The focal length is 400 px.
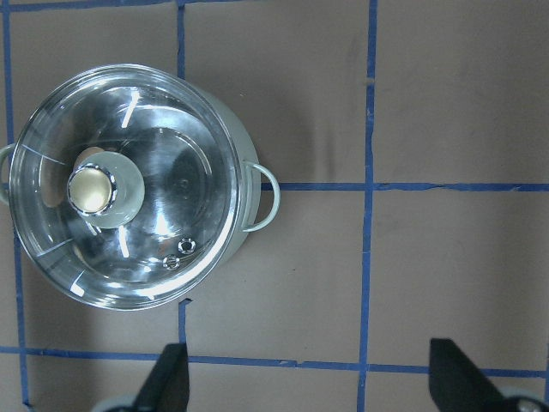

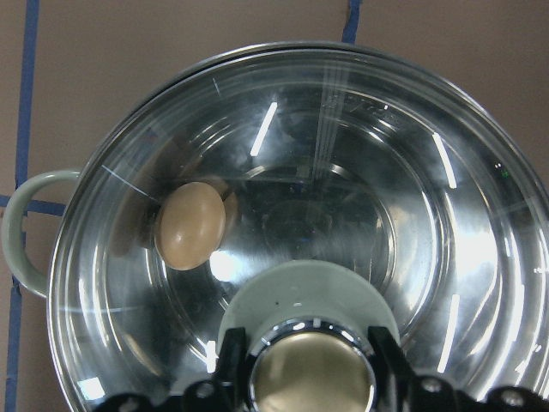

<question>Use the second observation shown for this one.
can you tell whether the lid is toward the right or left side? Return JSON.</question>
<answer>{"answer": "right"}</answer>
